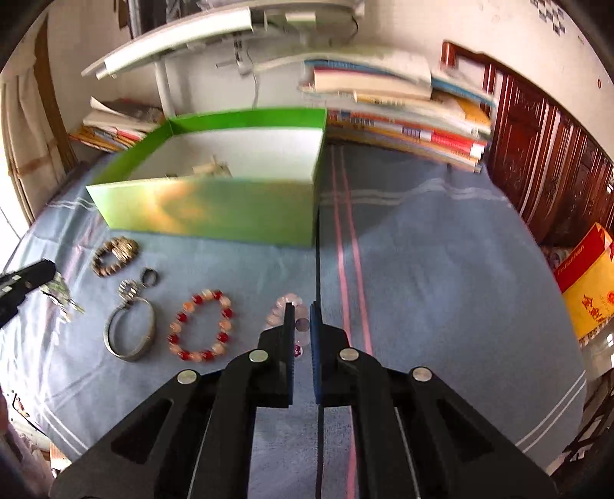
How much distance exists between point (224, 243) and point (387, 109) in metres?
0.29

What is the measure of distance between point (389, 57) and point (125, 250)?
409mm

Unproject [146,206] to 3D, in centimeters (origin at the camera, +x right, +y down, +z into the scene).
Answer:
(-16.3, -4.5, 20.2)

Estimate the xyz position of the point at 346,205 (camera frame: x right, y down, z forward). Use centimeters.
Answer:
(4.8, -5.0, 26.0)

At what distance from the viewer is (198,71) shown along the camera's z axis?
16.93 inches

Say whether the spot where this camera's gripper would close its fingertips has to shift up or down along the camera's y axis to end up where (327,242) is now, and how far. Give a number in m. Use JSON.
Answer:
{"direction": "up", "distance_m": 0.043}

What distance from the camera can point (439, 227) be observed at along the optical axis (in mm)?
232

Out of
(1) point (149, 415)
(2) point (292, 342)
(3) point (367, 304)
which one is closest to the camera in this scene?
(1) point (149, 415)

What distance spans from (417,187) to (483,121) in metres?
0.20

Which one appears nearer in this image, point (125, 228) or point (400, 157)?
point (125, 228)

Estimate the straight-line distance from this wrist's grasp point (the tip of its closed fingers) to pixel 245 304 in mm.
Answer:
72

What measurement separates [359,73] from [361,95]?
33 millimetres

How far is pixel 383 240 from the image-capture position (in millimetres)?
218

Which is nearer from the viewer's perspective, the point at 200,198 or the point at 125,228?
the point at 200,198

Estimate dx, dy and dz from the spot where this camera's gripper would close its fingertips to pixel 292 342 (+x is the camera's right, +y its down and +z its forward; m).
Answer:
(-0.005, 0.000, -0.041)

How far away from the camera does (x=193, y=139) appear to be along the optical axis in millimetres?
346

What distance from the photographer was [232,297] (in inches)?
7.37

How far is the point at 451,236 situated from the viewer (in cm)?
22.5

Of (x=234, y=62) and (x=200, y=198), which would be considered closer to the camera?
(x=200, y=198)

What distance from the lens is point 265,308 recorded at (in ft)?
0.59

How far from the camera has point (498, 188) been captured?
303mm

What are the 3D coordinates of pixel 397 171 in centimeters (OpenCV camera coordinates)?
(13.1, -10.9, 30.0)

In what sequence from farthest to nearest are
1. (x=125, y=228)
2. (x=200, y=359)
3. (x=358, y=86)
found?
(x=358, y=86)
(x=125, y=228)
(x=200, y=359)

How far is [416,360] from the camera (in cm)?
14.7

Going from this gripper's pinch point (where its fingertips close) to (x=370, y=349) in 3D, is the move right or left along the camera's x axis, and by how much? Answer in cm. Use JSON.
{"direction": "right", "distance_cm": 4.7}

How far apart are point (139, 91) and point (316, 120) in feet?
1.87

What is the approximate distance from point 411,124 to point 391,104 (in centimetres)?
5.5
